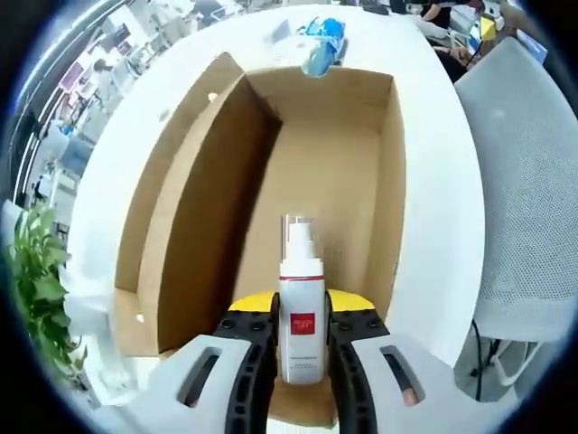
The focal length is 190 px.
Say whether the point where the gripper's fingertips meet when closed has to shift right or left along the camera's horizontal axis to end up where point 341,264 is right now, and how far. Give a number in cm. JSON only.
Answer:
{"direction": "right", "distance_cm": 4.7}

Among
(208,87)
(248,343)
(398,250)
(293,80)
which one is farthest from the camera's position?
(208,87)

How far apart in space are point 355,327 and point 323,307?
3.6 centimetres

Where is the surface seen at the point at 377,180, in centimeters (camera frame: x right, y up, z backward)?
(8.8, 3.2, -19.7)

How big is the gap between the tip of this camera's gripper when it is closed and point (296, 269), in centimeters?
1.8

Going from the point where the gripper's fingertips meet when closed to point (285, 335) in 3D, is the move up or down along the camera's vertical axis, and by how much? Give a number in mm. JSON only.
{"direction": "down", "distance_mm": 24}

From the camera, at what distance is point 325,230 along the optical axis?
194 millimetres

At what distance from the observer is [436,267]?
163 millimetres

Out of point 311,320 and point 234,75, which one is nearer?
point 311,320

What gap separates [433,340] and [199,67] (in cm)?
71.6

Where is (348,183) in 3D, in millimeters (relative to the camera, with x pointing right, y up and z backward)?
(55, 29, -203)

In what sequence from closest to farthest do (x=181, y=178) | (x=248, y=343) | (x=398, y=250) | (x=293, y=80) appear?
(x=248, y=343), (x=398, y=250), (x=181, y=178), (x=293, y=80)

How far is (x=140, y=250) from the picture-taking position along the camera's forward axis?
0.204m

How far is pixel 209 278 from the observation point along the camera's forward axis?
0.170 m

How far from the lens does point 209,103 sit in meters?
0.221

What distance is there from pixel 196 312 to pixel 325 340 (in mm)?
132

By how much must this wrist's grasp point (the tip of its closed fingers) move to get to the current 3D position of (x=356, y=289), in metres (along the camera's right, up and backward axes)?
(0.061, -0.029, -0.047)

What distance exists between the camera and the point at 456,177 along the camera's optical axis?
0.184m

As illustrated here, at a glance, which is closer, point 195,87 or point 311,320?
point 311,320

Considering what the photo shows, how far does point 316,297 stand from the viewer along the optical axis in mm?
105

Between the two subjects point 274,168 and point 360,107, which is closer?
point 360,107

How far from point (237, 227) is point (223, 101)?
133 mm

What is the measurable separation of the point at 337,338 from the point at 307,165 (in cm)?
18.5

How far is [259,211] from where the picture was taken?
0.211 metres

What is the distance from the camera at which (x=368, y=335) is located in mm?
60

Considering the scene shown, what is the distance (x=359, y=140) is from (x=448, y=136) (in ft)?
0.481

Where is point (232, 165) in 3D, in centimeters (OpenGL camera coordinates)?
(-6.6, 4.5, -18.5)
